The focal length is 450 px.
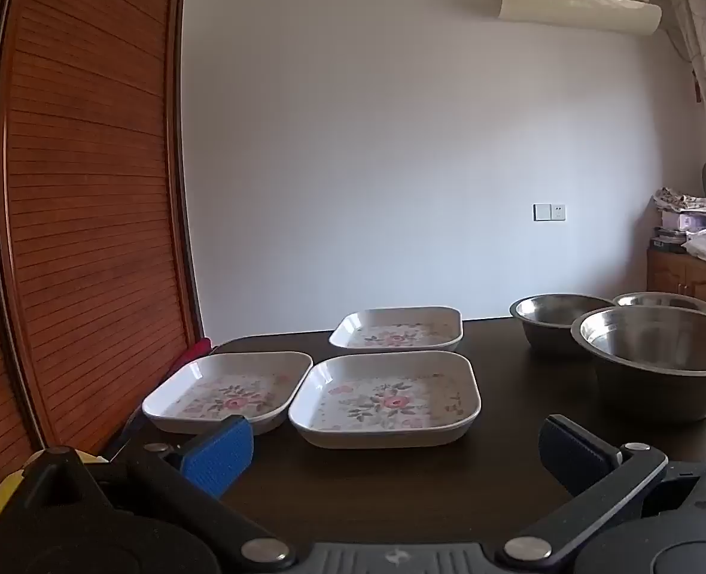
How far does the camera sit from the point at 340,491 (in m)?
0.275

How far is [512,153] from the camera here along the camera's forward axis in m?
2.025

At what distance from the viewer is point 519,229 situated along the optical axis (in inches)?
82.25

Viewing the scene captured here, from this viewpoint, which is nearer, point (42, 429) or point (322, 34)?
point (42, 429)

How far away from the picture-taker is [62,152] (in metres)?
0.790

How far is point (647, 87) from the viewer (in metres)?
1.813

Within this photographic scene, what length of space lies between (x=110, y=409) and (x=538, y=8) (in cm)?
234.9

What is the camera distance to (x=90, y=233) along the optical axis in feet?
2.954

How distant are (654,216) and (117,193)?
7.802 ft

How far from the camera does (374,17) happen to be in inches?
78.63

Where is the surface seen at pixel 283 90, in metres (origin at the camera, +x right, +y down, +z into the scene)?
(-0.375, -1.021, 2.140)

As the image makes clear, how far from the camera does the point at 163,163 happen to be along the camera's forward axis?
122.4 cm

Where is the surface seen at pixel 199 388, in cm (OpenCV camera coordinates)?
(-16.8, 10.7, 45.5)

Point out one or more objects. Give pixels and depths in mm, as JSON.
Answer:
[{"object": "dark table", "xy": [515, 476], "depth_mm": 263}]

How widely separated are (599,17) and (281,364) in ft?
7.552

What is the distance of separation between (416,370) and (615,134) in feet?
6.992

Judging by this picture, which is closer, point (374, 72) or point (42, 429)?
point (42, 429)

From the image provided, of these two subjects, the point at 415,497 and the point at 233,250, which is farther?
the point at 233,250
